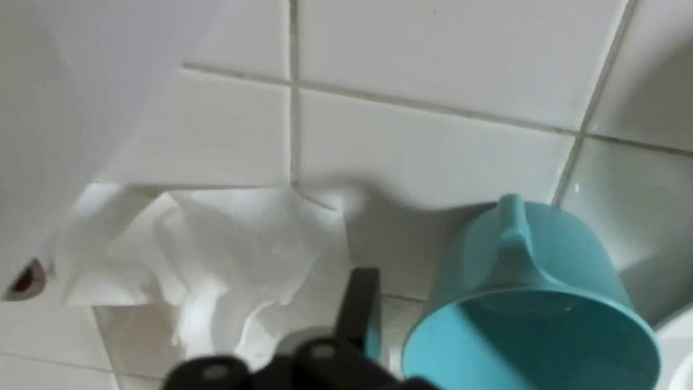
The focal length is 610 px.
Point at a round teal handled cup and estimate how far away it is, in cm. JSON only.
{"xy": [533, 323], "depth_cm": 28.0}
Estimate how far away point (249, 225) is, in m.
0.26
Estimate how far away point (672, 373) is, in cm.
30.0
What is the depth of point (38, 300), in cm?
33.4
